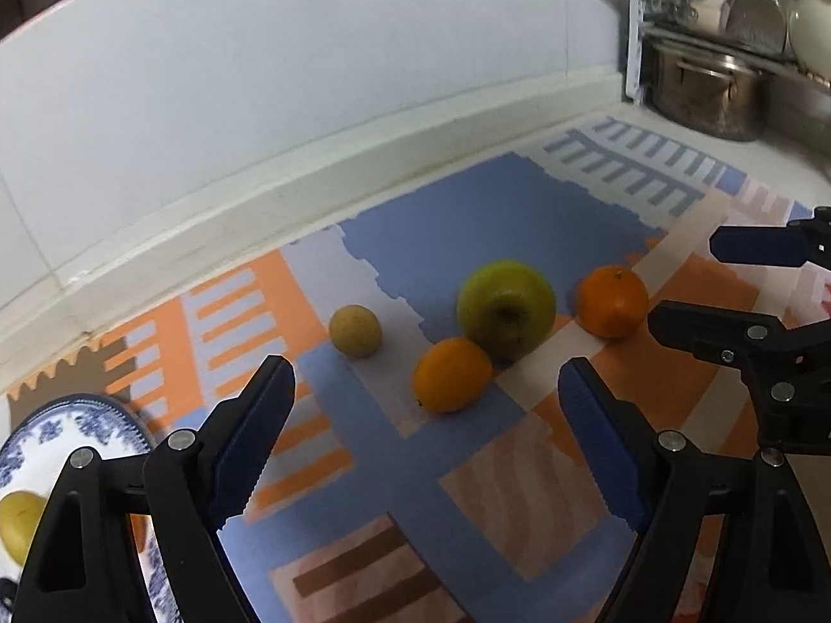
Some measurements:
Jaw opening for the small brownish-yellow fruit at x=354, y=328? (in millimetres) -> approx. 27 mm
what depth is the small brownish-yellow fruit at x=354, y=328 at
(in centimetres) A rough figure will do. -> approx. 20 cm
